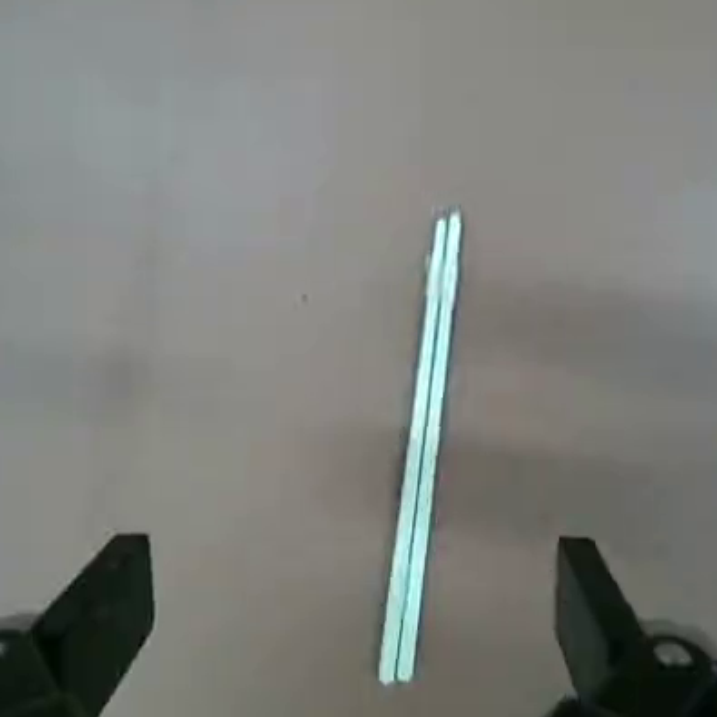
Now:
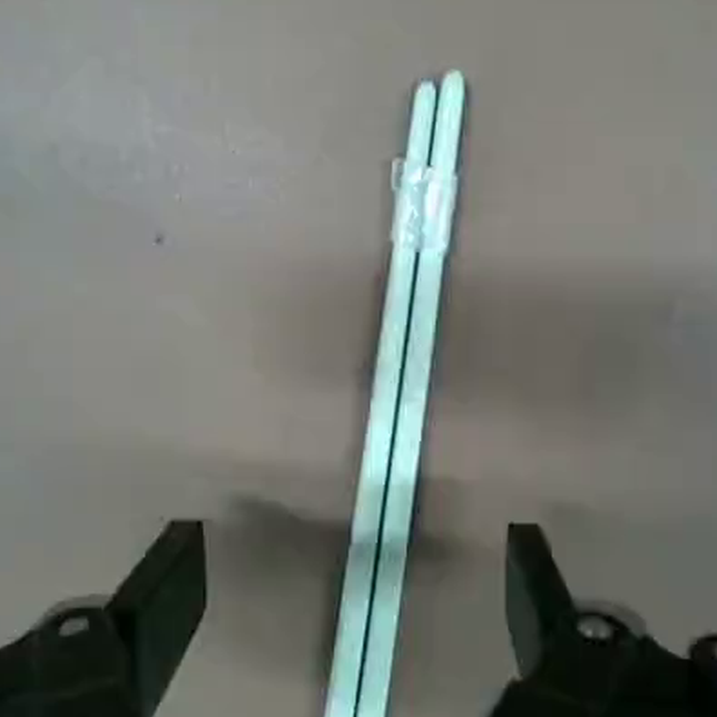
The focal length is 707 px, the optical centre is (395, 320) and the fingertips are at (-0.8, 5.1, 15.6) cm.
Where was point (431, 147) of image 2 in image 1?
[445, 250]
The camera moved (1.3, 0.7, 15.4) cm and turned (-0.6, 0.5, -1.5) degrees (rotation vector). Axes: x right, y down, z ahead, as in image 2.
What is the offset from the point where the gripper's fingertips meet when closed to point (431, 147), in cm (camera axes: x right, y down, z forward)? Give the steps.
Same point in image 1: (445, 250)
Lens distortion: small
Corrected for the turn = (445, 250) rotated by (0.6, -0.5, 1.5) degrees = (441, 244)
Shift in y = 244 − 147 = 97 px
Pixels from centre = 244 − 320 = -76 px
Depth = (focal length × move down − pixels from centre × move ahead) ÷ shift = (707 × 0.7 − (-76) × 15.4) ÷ 97 = (494.9 − (-1170.4)) ÷ 97 = 1665.3 ÷ 97 = 17.2 cm
Right of the camera = (x − centre x) × depth ÷ focal length = (431 − 395) × 17.2 ÷ 707 = 0.9 cm
Down from the camera = (y − centre y) × depth ÷ focal length = (147 − 320) × 17.2 ÷ 707 = -4.2 cm
From the fingertips = (right, down, depth) − fingertips = (0.9, -4.2, 17.2) − (-0.8, 5.1, 15.6) = (1.7, -9.3, 1.6) cm
Between the fingers? no
